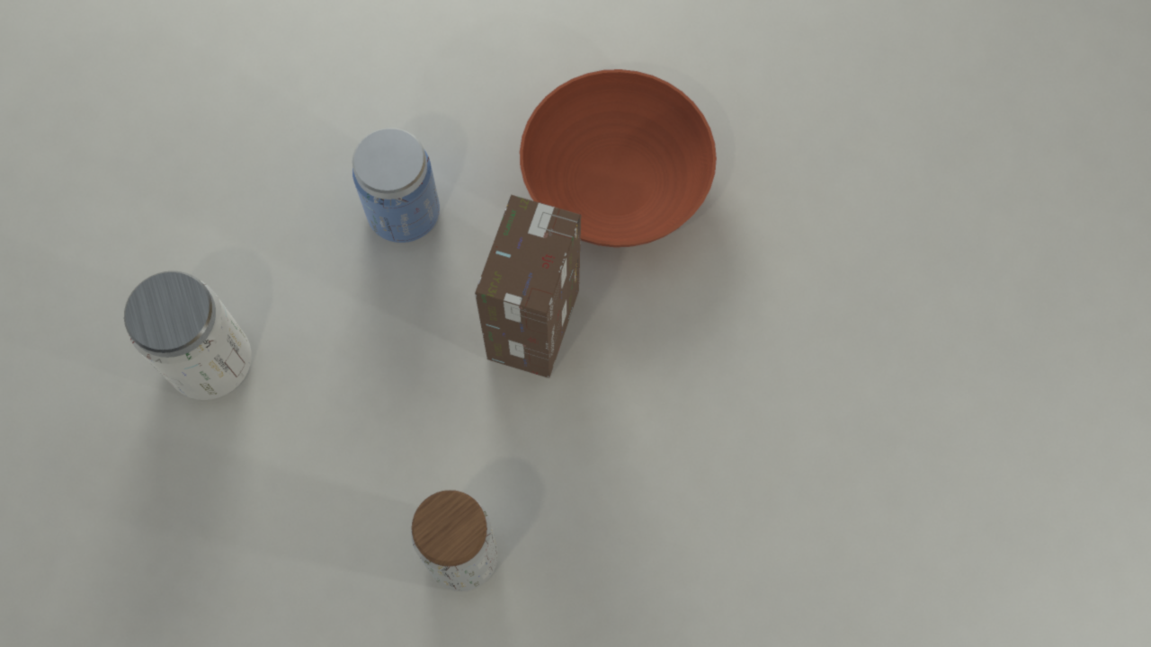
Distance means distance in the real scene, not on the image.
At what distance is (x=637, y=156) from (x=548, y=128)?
0.293 ft

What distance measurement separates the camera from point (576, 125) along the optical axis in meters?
1.169

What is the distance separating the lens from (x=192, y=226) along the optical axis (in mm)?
1149

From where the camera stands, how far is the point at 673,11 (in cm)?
123.3

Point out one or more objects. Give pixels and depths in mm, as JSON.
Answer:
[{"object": "bowl", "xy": [620, 155], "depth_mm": 1173}, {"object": "jar", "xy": [454, 540], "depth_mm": 921}]

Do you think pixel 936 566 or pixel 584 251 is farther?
pixel 584 251

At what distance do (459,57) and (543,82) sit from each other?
0.086 metres

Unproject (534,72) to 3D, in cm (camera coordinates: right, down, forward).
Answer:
(-4.0, -24.3, 120.8)

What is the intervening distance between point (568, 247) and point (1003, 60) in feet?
1.731

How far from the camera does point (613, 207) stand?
45.46 inches

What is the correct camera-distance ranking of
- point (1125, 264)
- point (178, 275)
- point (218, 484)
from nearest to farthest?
point (178, 275) → point (218, 484) → point (1125, 264)

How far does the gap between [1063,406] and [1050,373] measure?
0.103 feet

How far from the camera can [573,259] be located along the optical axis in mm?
1013

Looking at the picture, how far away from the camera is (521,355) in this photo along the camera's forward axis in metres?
1.063

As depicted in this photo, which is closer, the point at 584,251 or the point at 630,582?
the point at 630,582

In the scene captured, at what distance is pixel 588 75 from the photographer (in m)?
1.142

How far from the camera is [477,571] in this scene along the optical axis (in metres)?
0.975

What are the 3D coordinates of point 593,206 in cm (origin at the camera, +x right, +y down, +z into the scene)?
(1.7, -10.8, 115.5)
